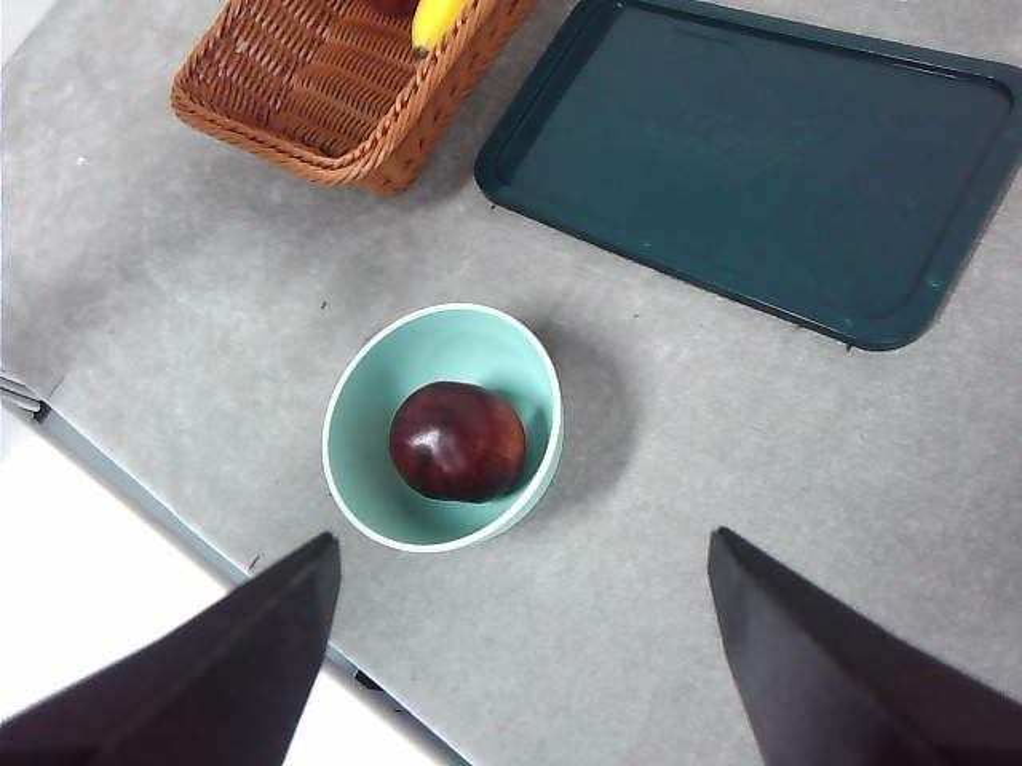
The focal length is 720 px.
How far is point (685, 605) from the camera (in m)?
0.32
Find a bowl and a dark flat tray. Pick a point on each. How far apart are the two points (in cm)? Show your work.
Bowl: at (361, 431), depth ~ 35.9 cm
Dark flat tray: at (751, 161), depth ~ 38.7 cm
Difference across the image ~ 24.8 cm
Depth difference = 38.7 - 35.9 = 2.8 cm
Total distance = sqrt(difference across the image**2 + depth difference**2) = sqrt(24.8**2 + 2.8**2) = 25.0 cm
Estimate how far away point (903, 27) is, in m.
0.39
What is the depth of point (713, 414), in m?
0.35
